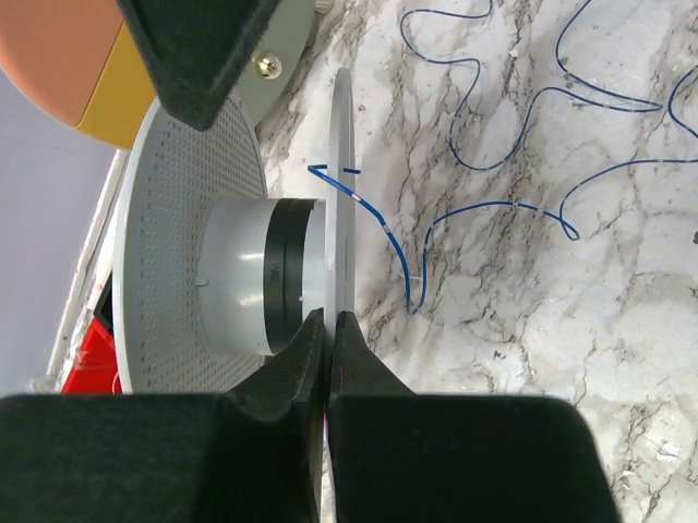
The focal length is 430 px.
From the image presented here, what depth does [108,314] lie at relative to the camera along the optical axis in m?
0.441

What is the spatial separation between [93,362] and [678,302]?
0.541 m

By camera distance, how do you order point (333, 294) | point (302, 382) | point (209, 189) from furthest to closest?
point (209, 189)
point (333, 294)
point (302, 382)

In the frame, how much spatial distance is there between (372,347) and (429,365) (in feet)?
0.176

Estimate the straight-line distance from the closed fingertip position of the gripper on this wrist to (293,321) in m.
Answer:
0.044

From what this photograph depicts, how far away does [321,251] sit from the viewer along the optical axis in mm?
181

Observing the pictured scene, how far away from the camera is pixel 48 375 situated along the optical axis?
2.088ft

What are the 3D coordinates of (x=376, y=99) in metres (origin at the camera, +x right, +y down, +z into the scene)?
(0.022, -0.150, 0.383)

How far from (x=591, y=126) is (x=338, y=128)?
24.5 centimetres

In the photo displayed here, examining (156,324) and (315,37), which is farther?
(315,37)

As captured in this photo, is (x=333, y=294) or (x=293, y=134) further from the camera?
(x=293, y=134)

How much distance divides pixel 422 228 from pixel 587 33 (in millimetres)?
185

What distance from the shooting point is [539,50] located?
321 millimetres

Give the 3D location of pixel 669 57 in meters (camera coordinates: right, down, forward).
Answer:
(0.212, -0.140, 0.283)

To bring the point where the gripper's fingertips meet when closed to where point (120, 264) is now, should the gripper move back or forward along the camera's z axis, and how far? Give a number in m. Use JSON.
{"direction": "back", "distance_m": 0.022}

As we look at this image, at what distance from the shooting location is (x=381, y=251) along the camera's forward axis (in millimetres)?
379

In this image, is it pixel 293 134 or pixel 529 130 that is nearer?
pixel 529 130

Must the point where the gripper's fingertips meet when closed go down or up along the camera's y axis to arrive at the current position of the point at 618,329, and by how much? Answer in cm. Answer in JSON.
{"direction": "down", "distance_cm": 2.5}

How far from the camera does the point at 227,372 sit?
0.206m

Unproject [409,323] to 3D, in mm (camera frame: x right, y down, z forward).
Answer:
(49, 48, 366)

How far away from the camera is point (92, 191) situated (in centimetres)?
57.1

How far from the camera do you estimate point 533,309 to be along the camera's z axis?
0.320m

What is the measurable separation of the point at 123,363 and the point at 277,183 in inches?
12.80

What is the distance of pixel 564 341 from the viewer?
0.310 m

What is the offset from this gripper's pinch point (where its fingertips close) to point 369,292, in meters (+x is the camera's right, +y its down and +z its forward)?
(0.022, 0.004, 0.235)

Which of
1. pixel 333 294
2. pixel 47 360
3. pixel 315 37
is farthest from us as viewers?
pixel 47 360

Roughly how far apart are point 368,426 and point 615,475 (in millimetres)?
346
